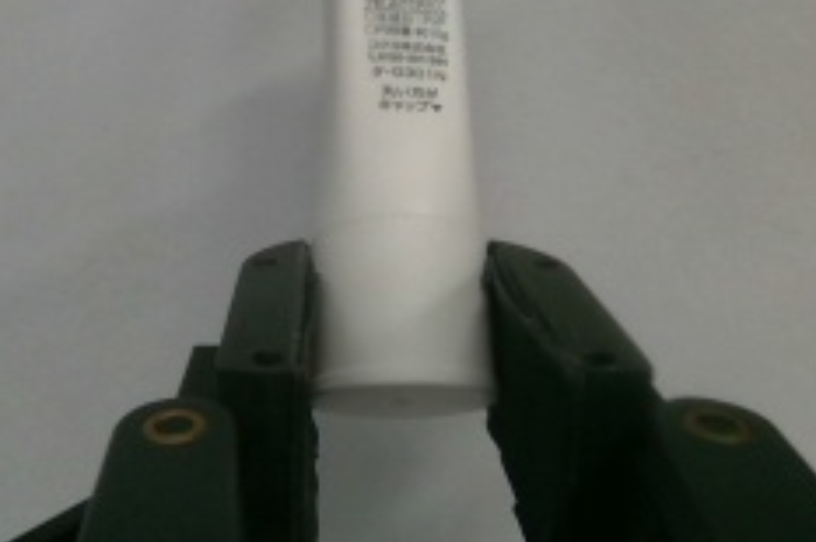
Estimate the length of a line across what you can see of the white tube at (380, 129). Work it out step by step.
Real size ≈ 1.7 cm
Edges: (330, 129), (471, 129)
Size in the image = 471 - 330 = 141 px
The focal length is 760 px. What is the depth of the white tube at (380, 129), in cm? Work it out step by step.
Depth = focal length * real size / size in the image = 760 * 1.7 / 141 = 9.2 cm
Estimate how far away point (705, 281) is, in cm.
15.6
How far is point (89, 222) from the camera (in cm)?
14.1
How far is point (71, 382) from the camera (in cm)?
12.9
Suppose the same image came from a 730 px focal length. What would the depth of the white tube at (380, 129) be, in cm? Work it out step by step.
Depth = focal length * real size / size in the image = 730 * 1.7 / 141 = 8.8 cm
